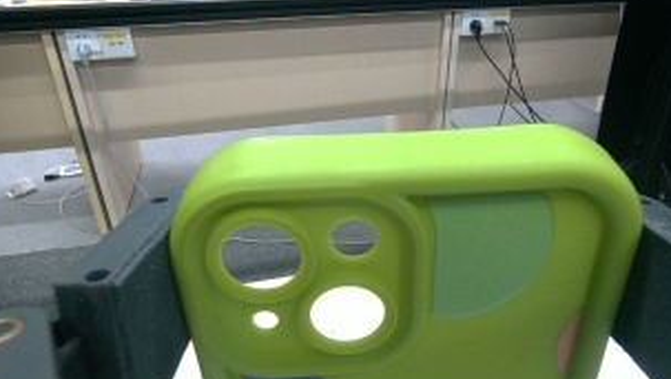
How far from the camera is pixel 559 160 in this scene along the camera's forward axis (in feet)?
0.234

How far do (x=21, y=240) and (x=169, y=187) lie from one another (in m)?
0.539

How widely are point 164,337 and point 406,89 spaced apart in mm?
1713

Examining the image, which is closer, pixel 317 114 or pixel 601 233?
pixel 601 233

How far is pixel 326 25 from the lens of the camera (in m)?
1.550

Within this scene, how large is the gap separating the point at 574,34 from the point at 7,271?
2031 mm

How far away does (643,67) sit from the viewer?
1.294 metres

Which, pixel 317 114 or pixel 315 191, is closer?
pixel 315 191

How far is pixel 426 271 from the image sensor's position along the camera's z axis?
2.97 inches

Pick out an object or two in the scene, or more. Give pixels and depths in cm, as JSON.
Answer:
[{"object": "lime-green phone case", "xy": [406, 287], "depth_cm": 7.7}]

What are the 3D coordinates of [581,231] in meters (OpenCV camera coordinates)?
(0.040, 0.007, 0.076)

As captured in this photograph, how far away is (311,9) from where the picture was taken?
1.201 metres

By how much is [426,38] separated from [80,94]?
1.103 meters

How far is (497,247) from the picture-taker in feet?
0.249

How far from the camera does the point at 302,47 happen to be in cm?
157.3

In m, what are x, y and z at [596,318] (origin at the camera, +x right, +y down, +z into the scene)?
(0.046, 0.022, 0.082)

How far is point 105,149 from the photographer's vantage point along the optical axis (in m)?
1.566

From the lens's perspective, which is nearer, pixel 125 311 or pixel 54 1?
pixel 125 311
